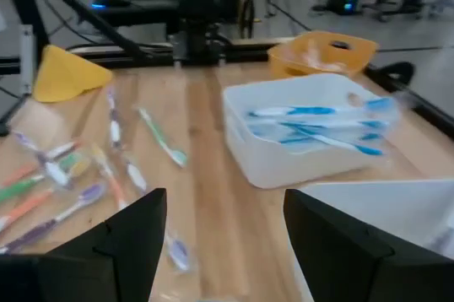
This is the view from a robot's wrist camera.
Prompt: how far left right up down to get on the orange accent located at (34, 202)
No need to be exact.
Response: To center the orange accent located at (34, 202) on the tool axis, the gripper moves 21 cm to the left and 12 cm down.

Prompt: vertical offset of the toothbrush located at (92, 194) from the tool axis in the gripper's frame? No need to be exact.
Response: The up/down move of the end effector in its own frame that lines it up with the toothbrush located at (92, 194) is 11 cm down.

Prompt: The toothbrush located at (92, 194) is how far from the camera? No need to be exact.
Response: From the viewpoint of this photo, the toothbrush located at (92, 194) is 33 cm away.

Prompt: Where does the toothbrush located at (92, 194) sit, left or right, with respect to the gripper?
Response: In the photo, the toothbrush located at (92, 194) is found to the left of the gripper.

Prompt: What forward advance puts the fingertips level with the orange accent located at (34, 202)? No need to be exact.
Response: Looking down the gripper's axis, the fingertips are behind the orange accent located at (34, 202) by 20 cm.

